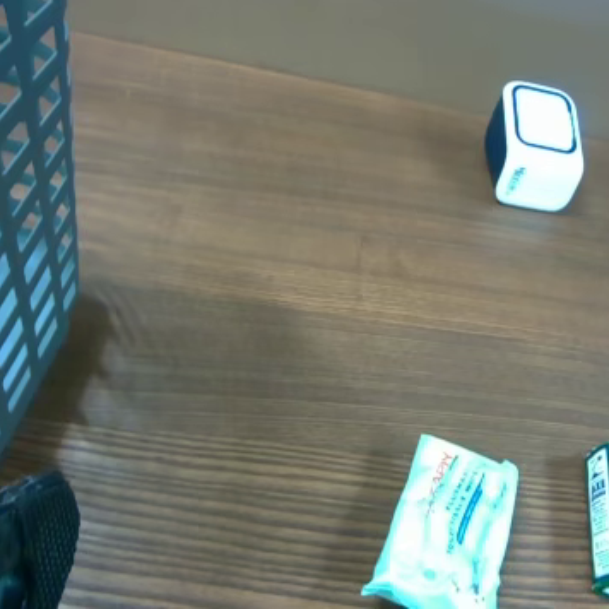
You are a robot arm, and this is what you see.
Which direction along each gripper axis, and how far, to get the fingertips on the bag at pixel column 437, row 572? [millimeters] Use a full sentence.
The hand-frame displacement from the fingertips to the bag at pixel column 437, row 572 is 40 millimeters right, 197 millimeters down and 139 millimeters forward.
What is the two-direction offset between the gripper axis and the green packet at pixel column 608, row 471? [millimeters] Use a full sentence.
To line the gripper up with the green packet at pixel column 608, row 471 in its own frame, it should move 166 millimeters right and 197 millimeters down.
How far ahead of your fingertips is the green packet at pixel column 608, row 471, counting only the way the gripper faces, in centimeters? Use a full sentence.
To be level with the green packet at pixel column 608, row 471, the gripper must still advance 21.8 centimeters.
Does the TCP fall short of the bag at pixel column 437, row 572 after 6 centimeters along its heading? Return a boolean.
true
